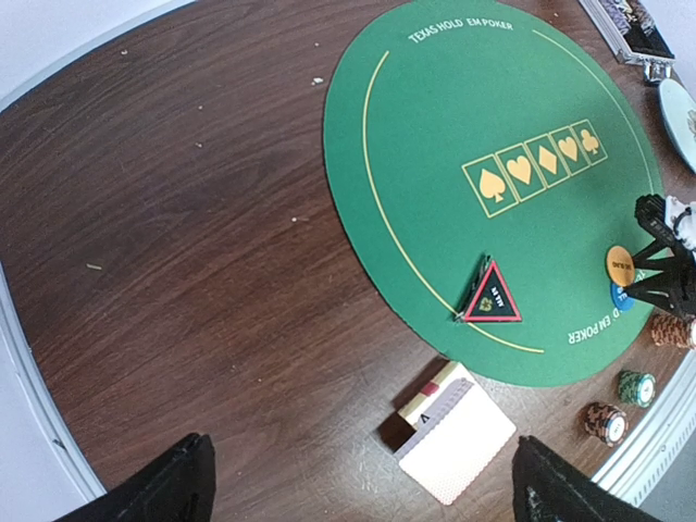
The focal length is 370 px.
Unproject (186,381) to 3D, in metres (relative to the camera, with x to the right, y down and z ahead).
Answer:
(-0.138, 0.088, 0.265)

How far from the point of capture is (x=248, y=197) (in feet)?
0.96

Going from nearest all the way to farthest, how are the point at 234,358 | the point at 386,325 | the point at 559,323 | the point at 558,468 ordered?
1. the point at 558,468
2. the point at 234,358
3. the point at 386,325
4. the point at 559,323

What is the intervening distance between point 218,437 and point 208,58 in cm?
35.1

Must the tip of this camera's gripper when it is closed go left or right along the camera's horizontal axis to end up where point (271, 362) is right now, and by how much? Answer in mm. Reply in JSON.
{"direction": "left", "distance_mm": 70}

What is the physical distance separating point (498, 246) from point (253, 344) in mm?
235

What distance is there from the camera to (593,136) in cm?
37.9

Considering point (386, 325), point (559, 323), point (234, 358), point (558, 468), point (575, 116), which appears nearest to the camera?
point (558, 468)

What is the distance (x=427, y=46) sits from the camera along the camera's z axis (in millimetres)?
345

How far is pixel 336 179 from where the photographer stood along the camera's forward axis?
0.31 m

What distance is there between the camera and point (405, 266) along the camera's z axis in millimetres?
308

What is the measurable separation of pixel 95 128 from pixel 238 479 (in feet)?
1.13

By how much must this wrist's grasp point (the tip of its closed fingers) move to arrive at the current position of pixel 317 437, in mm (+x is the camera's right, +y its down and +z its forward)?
(-34, 83, 186)

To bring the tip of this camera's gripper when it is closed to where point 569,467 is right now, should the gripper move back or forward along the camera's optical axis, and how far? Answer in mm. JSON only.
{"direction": "back", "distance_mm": 23}

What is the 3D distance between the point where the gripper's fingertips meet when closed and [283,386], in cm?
20.0

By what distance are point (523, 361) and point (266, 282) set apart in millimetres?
247

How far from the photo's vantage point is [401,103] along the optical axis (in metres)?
0.33

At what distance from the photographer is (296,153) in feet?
1.00

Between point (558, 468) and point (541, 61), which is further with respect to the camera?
point (541, 61)

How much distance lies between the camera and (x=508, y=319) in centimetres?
31.4

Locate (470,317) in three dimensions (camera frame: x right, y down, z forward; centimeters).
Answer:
(9.8, 3.9, 30.6)

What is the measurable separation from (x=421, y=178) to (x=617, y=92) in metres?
0.39

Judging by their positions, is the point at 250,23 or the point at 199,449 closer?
the point at 199,449

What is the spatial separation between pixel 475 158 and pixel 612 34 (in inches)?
16.60

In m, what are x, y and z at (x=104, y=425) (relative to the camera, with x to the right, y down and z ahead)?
(-0.217, 0.132, 0.245)

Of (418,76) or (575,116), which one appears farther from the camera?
(575,116)

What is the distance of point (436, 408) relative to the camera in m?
0.28
